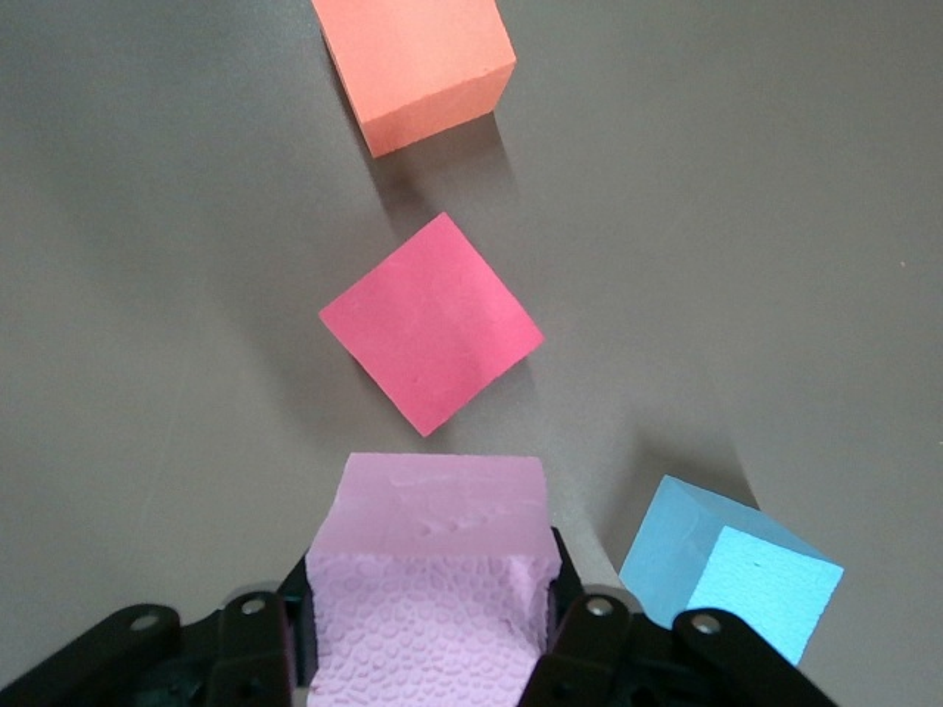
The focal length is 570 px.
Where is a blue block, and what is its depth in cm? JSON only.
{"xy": [705, 551], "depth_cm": 23.8}
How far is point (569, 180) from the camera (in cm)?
26.6
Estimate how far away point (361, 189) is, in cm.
25.8
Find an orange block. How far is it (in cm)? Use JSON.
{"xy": [423, 65], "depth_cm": 19.8}
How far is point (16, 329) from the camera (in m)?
0.252
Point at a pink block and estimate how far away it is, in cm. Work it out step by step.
Position in the image: (430, 323)
Edge pixels: (381, 263), (483, 388)
Size in the image = sqrt((483 - 381)**2 + (388 - 263)**2) = 161 px
Physical size ~ 5.9 cm
Distance = focal length * physical size / size in the image = 570 * 5.9 / 161 = 20.9 cm
